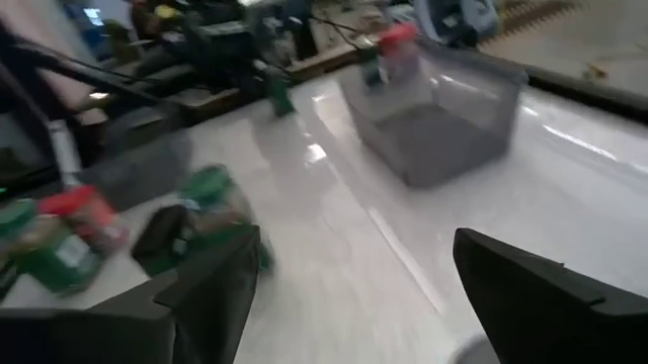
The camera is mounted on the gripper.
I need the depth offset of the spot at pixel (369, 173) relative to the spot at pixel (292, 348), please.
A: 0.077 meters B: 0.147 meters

B

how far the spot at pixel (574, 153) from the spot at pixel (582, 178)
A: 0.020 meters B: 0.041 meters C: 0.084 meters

B

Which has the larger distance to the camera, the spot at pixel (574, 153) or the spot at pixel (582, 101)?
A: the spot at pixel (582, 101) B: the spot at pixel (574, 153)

A

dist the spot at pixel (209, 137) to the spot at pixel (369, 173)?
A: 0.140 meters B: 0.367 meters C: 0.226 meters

B

